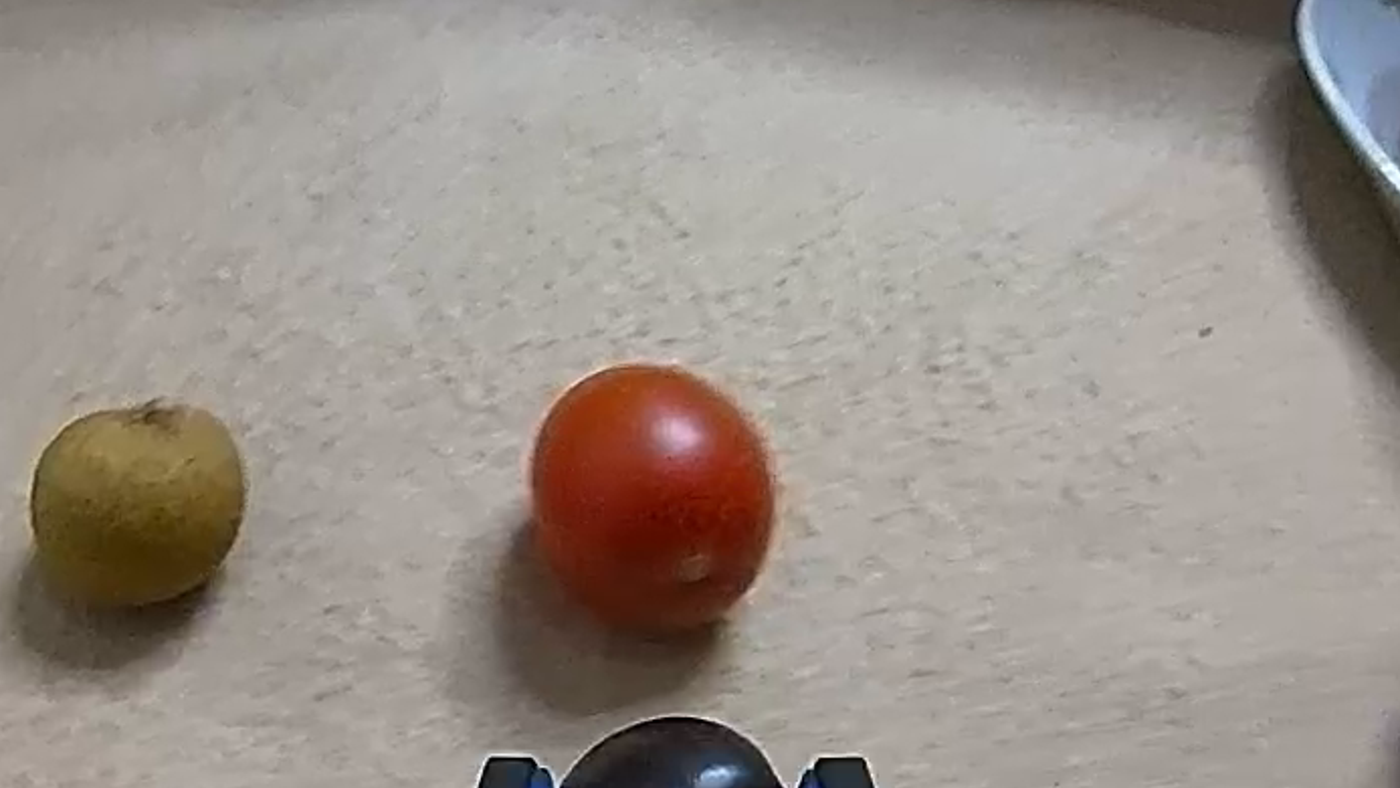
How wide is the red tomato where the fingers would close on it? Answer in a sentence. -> To fit around the red tomato, the fingers should spread 2.8 cm.
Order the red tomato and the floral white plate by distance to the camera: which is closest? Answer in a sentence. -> Comparing the red tomato with the floral white plate, the nearer to the camera is the red tomato.
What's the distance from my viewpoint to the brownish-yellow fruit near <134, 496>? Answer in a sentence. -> Along the camera's viewing axis, the brownish-yellow fruit near <134, 496> is 13.2 cm out.
